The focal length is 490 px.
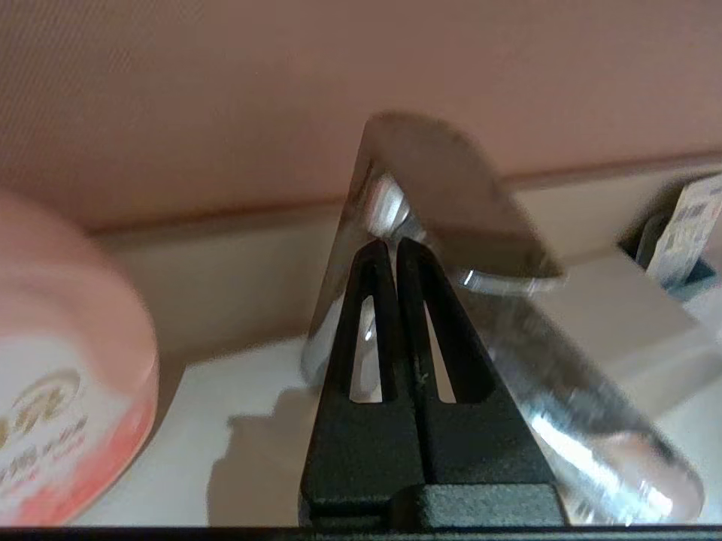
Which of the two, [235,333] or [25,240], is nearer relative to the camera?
[25,240]

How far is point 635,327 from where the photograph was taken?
353mm

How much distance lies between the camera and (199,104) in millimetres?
190

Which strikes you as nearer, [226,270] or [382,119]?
[382,119]

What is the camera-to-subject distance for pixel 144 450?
24.1 centimetres

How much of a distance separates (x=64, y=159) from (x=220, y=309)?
106 mm

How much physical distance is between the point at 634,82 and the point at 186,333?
30.3 cm

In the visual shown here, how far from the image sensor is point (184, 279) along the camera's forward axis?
0.762 ft

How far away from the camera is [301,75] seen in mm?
201

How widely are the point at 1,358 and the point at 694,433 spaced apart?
432 millimetres

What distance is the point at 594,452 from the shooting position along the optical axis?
0.138 m

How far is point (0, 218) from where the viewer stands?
0.118 m

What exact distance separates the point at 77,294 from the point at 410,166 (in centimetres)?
10.6

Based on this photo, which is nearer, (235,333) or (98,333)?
(98,333)

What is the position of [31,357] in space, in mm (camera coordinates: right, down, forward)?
(-92, 24, 132)

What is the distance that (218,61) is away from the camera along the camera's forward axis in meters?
0.182

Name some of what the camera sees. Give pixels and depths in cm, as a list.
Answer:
- faucet (438, 226): 12.9 cm

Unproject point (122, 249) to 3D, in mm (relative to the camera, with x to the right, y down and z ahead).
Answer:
(-104, -9, 208)
